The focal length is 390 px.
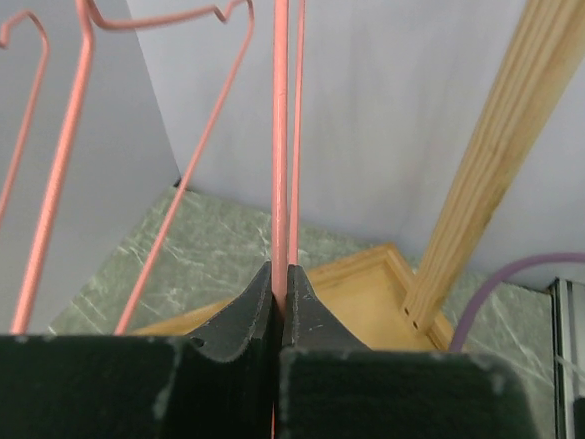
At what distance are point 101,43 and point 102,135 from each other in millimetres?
127

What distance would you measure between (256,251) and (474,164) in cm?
40.8

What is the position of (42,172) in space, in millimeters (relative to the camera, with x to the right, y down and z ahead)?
(-327, -62, 517)

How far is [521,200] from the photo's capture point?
0.543m

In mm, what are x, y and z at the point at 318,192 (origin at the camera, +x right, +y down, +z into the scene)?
(46, -47, 683)

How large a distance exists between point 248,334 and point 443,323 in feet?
1.651

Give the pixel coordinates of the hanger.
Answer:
[280, 134]

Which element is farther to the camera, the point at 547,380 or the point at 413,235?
the point at 413,235

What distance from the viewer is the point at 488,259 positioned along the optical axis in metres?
0.640

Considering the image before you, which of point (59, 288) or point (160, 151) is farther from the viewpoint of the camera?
point (160, 151)

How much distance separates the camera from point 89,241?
24.45 inches

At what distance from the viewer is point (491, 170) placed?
1.083ft

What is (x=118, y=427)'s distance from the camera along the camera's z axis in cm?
3.0

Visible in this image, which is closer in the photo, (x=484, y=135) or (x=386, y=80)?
(x=484, y=135)

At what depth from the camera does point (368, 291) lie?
0.607 m

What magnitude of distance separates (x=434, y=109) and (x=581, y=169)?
0.649 ft

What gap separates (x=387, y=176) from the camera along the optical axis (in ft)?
1.980

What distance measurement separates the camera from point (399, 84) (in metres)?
0.497
